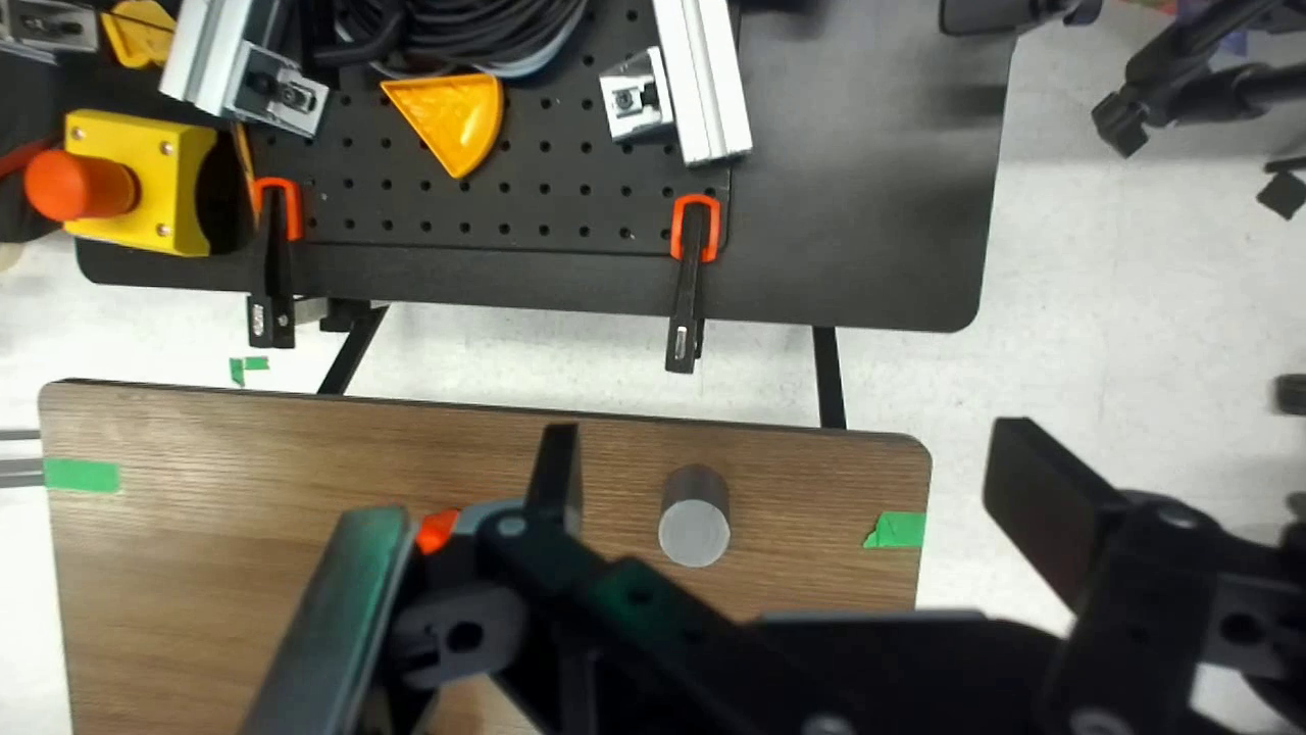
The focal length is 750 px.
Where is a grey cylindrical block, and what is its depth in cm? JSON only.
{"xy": [694, 531], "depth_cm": 44.3}
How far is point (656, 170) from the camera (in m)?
0.46
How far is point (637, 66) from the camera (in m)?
0.45
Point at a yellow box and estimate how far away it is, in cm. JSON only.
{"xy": [167, 194], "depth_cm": 47.3}
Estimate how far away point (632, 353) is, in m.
1.20
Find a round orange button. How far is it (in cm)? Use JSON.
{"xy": [77, 186], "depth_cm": 43.3}
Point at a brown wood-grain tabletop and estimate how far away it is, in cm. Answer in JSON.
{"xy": [255, 450], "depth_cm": 52.8}
